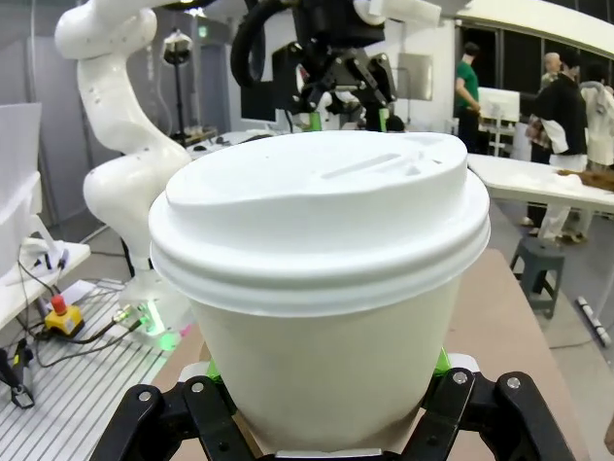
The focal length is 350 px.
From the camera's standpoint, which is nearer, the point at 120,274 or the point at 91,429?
the point at 91,429

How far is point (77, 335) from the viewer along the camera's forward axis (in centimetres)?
71.8

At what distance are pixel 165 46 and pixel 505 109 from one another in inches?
165.05

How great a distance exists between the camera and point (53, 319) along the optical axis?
688 millimetres

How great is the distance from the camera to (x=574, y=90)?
6.672ft

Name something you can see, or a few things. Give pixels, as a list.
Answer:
- cup (323,290)

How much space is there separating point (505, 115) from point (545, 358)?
4.633 m

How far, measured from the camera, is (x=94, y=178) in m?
0.559

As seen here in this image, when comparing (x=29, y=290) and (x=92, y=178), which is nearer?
(x=92, y=178)

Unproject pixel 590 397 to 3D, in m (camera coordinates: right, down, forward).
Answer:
(1.417, 0.823, 1.199)

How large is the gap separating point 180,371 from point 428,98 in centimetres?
612.5

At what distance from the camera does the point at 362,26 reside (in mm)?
294

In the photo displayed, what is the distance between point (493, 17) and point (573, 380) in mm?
5715

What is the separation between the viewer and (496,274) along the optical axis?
2.225 ft

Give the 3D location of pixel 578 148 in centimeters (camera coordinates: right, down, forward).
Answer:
(212.6, -65.8, 213.1)

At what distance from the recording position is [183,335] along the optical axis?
72.8 cm

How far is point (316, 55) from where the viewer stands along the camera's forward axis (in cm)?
31.4
